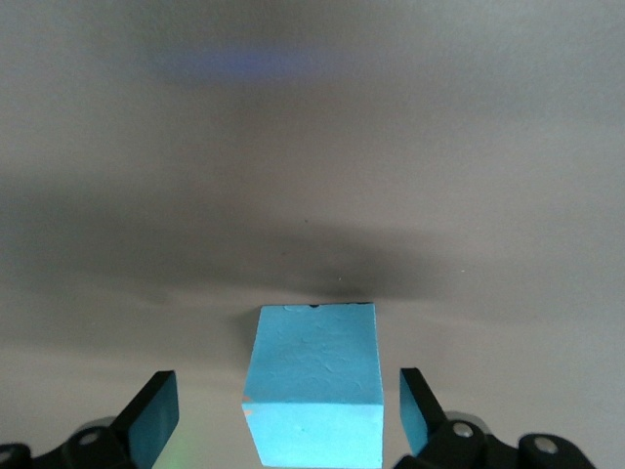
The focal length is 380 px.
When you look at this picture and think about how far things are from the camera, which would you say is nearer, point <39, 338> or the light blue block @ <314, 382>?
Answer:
the light blue block @ <314, 382>
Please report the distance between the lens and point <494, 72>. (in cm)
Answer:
around 13 cm
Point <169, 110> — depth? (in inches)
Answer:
around 6 in
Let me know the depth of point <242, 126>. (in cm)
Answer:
around 15 cm
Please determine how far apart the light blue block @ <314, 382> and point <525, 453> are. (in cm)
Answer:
around 9 cm
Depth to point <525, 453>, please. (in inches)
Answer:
around 4 in
